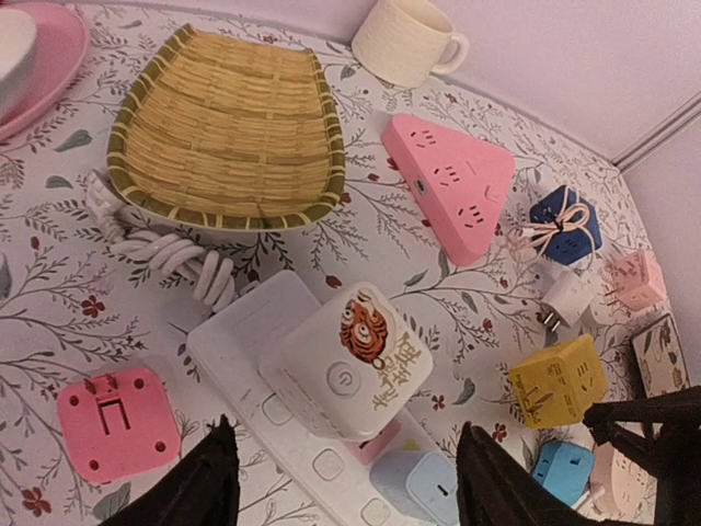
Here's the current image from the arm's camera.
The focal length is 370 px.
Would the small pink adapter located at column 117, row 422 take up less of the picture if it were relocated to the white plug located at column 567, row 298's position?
yes
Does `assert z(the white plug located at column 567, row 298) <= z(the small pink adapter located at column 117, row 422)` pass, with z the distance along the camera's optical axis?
no
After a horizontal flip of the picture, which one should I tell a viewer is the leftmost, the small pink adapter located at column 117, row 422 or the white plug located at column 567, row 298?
the white plug
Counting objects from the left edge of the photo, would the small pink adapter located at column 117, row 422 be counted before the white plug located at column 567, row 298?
yes
